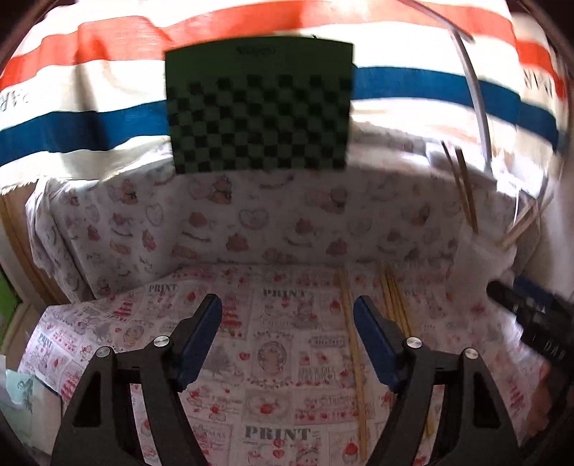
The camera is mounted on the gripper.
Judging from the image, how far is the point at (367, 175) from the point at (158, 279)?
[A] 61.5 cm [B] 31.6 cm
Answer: [B]
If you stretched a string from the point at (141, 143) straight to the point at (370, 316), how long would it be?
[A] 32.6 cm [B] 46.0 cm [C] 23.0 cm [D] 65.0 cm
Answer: [A]
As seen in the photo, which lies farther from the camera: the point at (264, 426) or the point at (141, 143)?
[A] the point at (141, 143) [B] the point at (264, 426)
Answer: [A]
